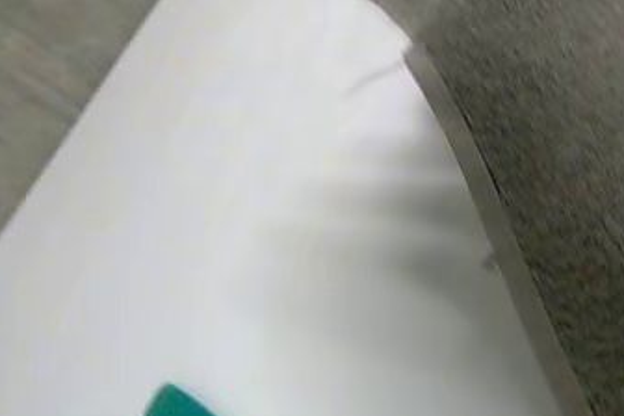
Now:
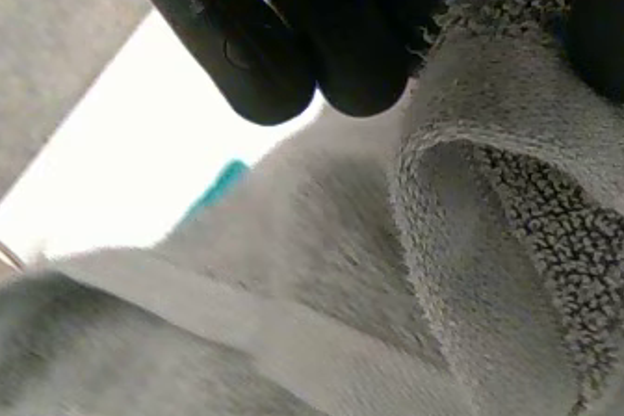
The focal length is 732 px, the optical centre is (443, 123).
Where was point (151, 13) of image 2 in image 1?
[8, 226]
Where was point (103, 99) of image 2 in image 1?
out of view
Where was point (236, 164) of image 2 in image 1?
[166, 391]
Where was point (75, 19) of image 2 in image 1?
out of view
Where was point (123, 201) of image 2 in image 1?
out of view
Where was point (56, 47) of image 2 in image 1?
out of view
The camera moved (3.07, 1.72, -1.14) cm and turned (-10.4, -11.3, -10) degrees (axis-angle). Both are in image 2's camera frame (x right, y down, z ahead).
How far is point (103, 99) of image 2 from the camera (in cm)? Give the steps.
Match in image 1: out of view, so can't triangulate
Depth ≈ 54.8 cm
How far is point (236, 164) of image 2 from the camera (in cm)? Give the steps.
Match in image 1: (166, 391)
Lens distortion: small
Corrected for the turn = (166, 391) rotated by (10.4, 11.3, 10) degrees = (302, 204)
Parallax in x = 302 − 236 = 66 px
Pixels from centre = 302 − 443 = -141 px
Depth = (focal length × move right − pixels from centre × move ahead) / parallax = (732 × 3.07 − (-141) × (-1.14)) / 66 = (2247.24 − 160.74) / 66 = 2086.5 / 66 = 31.6 cm
